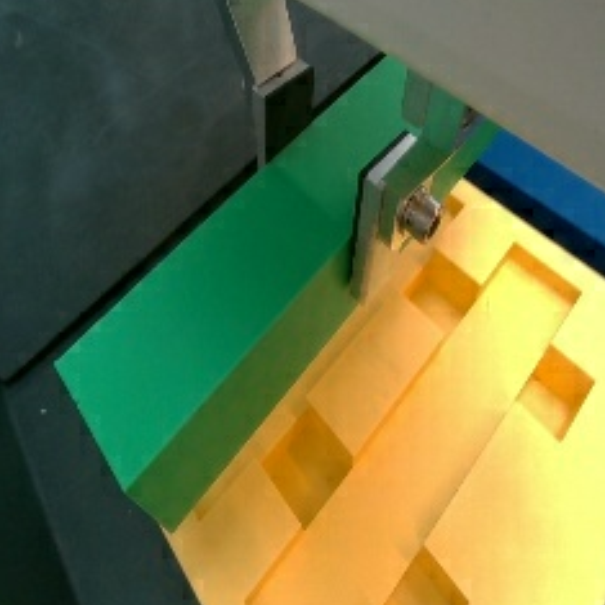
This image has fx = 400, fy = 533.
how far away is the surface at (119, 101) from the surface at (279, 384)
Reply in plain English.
It comes to 25.3 cm.
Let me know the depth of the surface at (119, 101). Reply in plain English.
About 30.6 cm from the camera.
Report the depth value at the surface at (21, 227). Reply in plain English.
28.0 cm.
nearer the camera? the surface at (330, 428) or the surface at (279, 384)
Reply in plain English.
It's the surface at (279, 384).
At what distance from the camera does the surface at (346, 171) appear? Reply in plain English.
Maybe 13.9 cm.
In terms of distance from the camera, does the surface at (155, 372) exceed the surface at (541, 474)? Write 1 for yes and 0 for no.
0
